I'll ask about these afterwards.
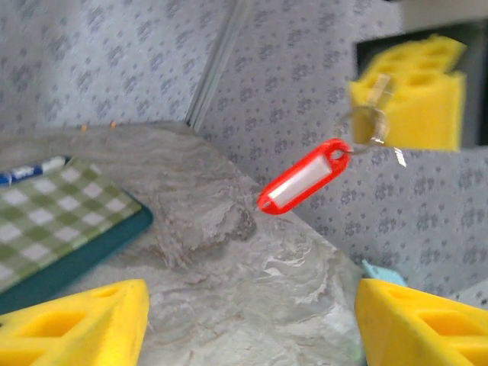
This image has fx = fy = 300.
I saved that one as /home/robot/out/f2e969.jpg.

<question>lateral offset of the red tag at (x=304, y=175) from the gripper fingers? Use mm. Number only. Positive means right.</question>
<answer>+23</answer>
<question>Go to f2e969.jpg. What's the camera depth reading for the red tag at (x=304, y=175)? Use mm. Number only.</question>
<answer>132</answer>
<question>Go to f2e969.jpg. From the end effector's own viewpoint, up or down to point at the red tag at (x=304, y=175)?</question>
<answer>up</answer>
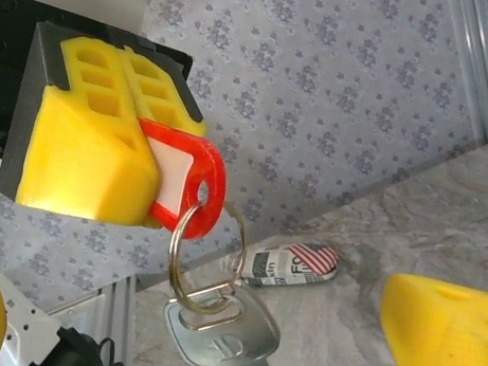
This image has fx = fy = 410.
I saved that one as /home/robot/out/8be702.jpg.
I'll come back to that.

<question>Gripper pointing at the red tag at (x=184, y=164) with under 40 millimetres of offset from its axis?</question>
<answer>yes</answer>
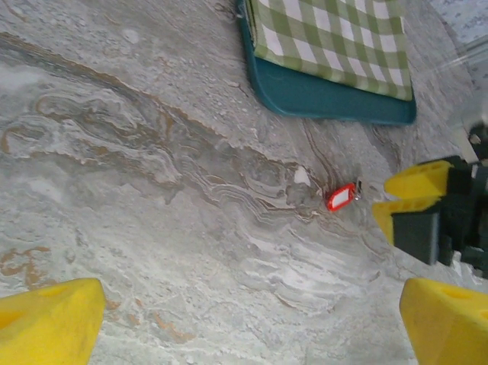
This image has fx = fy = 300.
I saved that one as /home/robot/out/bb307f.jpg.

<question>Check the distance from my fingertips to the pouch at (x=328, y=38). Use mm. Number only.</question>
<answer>322</answer>
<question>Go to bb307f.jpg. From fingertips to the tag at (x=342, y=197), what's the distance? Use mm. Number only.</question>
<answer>234</answer>
